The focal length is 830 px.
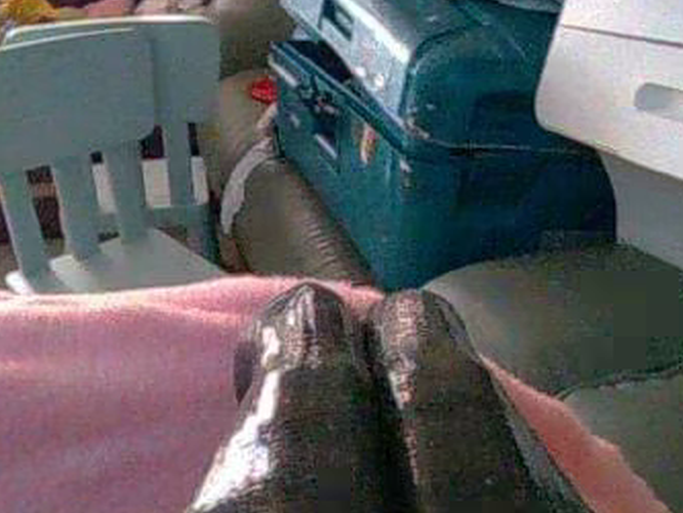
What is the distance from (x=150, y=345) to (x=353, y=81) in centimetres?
83.8

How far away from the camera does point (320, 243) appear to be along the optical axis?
3.453ft

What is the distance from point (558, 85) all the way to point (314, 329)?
68.2 cm

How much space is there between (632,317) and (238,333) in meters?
0.571

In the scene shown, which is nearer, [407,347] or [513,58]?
[407,347]

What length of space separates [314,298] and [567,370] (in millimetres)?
523

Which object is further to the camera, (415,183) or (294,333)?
(415,183)

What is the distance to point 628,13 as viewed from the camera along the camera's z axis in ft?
2.174

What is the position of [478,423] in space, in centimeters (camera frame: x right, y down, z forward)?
(1.1, 1.4, 7.0)

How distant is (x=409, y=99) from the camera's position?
78.5 cm

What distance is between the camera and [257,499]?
0.199 feet

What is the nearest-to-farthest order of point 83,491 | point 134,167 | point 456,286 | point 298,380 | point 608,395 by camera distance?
1. point 298,380
2. point 83,491
3. point 608,395
4. point 456,286
5. point 134,167

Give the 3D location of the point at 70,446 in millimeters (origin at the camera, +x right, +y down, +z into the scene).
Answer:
(-35, 24, 105)

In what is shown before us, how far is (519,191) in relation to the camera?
80.3cm

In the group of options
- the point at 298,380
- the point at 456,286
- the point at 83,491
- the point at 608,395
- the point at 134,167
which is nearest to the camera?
the point at 298,380

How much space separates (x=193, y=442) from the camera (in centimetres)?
10.7

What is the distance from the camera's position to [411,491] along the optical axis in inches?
2.52

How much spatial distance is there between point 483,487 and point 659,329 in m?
0.602

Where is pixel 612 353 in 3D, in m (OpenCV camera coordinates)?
(0.188, 0.069, 0.600)

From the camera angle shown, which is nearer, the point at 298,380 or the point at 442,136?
the point at 298,380

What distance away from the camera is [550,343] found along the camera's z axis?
0.609 m

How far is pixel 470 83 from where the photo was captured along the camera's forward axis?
765mm

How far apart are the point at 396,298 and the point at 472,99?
689mm
